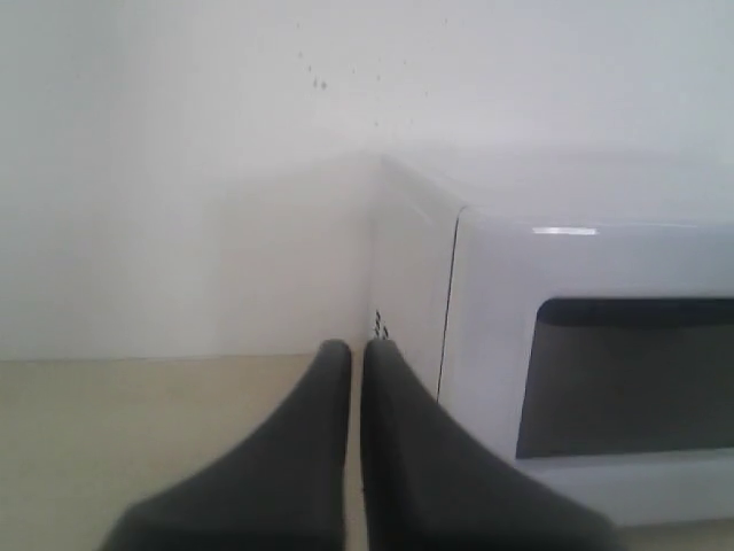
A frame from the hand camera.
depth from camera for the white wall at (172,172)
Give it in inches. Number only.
23.2
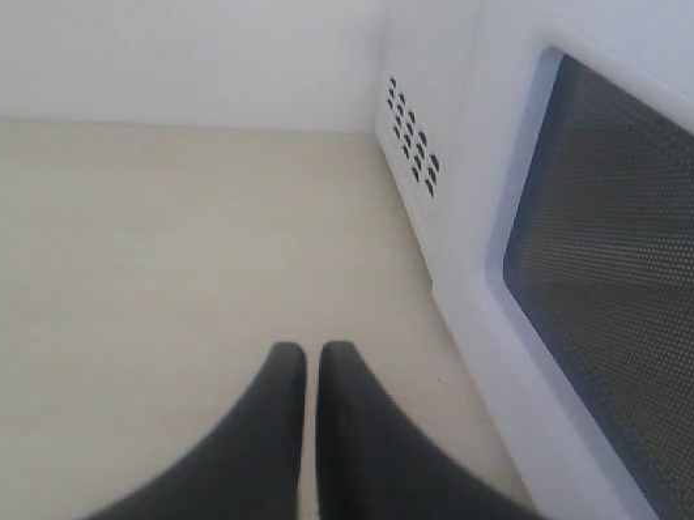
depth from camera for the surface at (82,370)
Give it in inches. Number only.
14.3
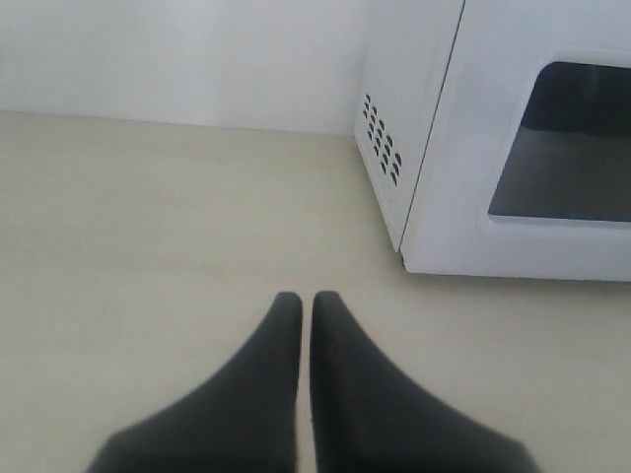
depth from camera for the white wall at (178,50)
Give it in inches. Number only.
22.9
